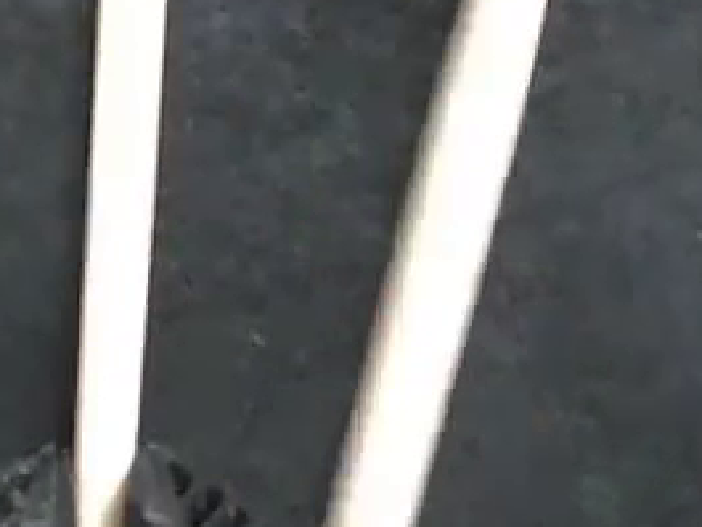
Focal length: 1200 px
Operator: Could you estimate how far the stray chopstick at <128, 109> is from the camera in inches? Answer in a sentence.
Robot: The stray chopstick at <128, 109> sits about 5.0 inches away.
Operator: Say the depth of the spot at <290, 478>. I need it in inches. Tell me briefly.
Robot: About 5.3 inches from the camera.
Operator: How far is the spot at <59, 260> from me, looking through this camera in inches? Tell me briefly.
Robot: Close to 5.1 inches.
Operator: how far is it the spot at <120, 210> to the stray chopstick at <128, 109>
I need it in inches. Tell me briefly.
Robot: Around 0.4 inches, point to point.
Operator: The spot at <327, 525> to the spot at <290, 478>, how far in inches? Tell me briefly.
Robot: 0.3 inches or so.
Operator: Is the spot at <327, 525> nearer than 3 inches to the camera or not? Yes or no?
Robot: No.
